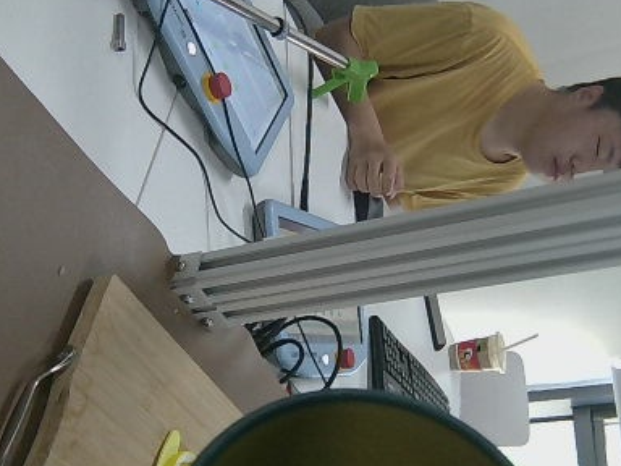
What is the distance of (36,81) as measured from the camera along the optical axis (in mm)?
645

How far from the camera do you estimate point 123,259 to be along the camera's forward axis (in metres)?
0.537

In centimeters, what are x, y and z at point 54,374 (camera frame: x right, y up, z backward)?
(-15.5, -8.5, -45.1)

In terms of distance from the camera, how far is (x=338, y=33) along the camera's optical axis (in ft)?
4.712

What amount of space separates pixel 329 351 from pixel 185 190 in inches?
13.19

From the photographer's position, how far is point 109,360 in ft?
1.571

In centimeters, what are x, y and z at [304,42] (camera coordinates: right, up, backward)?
(-0.8, 26.1, -104.2)

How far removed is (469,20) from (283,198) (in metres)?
0.557

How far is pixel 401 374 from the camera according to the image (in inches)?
52.69

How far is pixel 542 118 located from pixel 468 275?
0.961 m

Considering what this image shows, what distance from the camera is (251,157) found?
3.036 ft

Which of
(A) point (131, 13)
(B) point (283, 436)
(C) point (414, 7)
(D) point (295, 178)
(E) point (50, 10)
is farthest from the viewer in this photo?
(C) point (414, 7)

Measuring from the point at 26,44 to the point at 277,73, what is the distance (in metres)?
0.448

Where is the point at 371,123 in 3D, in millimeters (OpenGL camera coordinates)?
(111, 200, -1384)

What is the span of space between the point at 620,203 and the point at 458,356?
4.499 ft

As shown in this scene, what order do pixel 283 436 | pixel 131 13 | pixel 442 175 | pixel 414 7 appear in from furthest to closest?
1. pixel 442 175
2. pixel 414 7
3. pixel 131 13
4. pixel 283 436

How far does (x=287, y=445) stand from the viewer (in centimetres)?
19.6

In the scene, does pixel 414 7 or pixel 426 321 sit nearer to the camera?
pixel 414 7

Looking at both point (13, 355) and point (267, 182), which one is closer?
point (13, 355)

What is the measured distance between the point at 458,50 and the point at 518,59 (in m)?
0.124

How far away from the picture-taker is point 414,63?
1.423 meters

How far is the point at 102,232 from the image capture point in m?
0.523

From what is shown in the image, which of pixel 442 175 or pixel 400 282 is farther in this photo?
pixel 442 175
